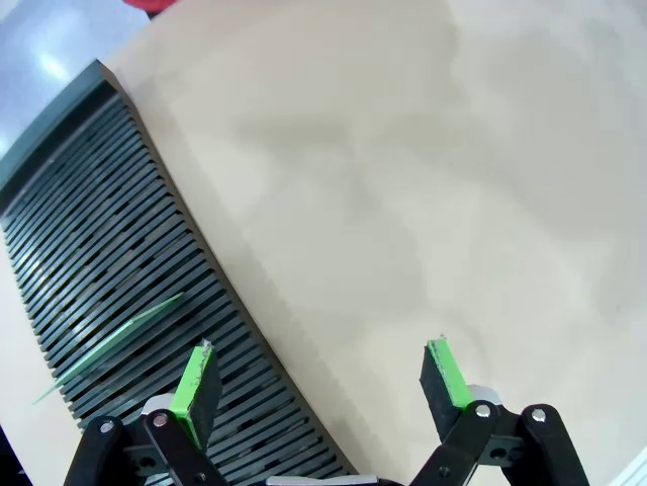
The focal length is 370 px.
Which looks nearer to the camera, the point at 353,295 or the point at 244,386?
the point at 244,386

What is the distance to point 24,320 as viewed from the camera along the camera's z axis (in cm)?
25.4

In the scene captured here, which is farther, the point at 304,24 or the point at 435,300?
the point at 304,24

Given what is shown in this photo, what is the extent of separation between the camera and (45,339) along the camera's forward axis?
24.0 cm

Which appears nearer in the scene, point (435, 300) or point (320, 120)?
point (435, 300)

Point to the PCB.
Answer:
(112, 343)

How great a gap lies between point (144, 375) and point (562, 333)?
0.30 m

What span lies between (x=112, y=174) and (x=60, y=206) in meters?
0.06

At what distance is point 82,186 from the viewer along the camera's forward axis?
24.9cm

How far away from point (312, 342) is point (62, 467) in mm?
280

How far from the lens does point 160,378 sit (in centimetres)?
22.5

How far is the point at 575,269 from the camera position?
0.742 ft

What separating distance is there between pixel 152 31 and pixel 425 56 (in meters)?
0.26

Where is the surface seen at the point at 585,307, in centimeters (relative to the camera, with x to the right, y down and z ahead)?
(19.6, 4.4, 22.2)

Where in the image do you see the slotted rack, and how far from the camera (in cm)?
[112,254], 23.9 cm

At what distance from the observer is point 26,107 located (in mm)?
1446

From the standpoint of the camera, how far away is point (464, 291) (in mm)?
234

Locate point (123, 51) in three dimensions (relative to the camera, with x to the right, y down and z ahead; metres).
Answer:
(-0.199, -0.197, 0.291)

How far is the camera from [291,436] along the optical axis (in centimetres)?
21.2
